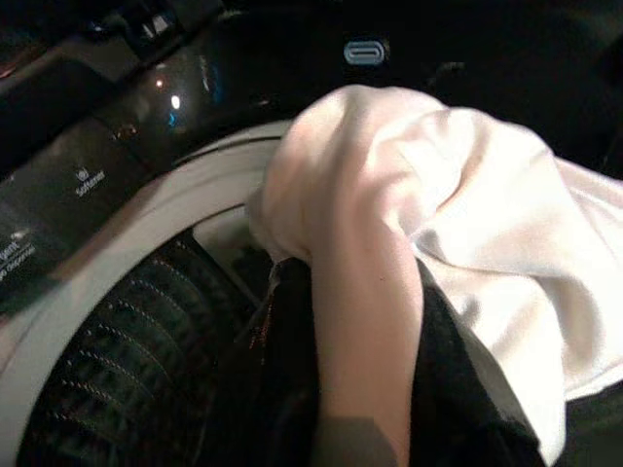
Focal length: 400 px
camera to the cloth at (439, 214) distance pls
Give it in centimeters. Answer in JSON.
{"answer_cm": 9.7}
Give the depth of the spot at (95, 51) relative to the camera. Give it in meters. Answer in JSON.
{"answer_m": 0.241}
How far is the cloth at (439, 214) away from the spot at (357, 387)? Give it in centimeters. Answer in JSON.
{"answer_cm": 5.4}
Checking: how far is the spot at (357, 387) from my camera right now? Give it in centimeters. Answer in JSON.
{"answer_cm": 5.7}
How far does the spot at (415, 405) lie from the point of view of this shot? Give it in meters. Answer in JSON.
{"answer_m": 0.057}
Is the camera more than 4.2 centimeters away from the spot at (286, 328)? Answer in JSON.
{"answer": true}
